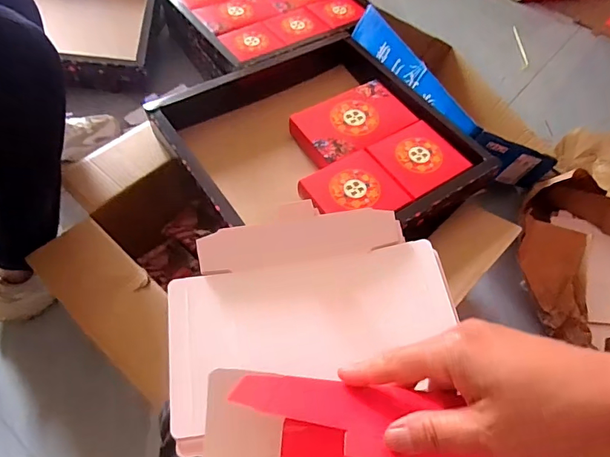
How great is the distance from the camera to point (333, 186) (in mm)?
688

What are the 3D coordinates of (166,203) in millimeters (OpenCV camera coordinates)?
(-249, -46, 822)

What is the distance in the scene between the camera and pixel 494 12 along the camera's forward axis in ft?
4.830

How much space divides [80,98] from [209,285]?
1.104 meters

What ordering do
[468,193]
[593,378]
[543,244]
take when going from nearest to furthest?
[593,378] < [468,193] < [543,244]

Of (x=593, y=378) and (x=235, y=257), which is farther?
(x=235, y=257)

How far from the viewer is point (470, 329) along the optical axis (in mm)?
221

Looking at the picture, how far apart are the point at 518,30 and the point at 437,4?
0.946 ft

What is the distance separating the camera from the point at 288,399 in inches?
10.36

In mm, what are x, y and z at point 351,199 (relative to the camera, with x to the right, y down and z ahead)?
(72, -45, 677)

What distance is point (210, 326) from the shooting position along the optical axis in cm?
37.4

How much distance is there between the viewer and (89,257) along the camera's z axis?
647 mm

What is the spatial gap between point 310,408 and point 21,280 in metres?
0.715

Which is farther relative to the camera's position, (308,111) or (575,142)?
(575,142)

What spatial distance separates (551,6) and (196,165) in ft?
4.962

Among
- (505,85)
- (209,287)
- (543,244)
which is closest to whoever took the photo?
(209,287)

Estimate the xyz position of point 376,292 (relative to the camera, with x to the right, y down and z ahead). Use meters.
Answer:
(0.064, 0.057, 0.389)

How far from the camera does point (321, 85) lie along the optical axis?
2.968 ft

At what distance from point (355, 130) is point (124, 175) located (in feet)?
1.319

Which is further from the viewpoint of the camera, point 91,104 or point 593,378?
point 91,104

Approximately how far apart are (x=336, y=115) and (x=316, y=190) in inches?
6.81

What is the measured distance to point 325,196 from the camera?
680mm

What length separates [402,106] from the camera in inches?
31.39
